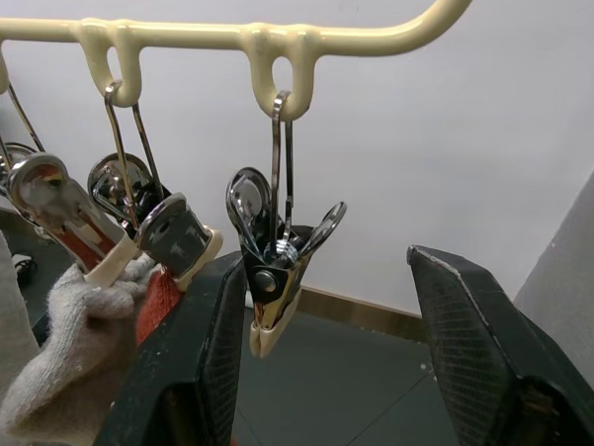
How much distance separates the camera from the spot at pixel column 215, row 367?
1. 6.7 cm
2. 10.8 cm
1
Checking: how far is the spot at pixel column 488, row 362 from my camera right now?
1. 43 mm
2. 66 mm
2
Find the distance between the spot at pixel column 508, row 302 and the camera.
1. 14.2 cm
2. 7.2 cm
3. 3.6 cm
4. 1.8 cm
2
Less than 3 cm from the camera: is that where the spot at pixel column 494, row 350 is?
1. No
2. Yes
1
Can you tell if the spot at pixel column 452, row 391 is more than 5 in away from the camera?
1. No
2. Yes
1
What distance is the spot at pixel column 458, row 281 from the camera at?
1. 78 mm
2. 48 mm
1
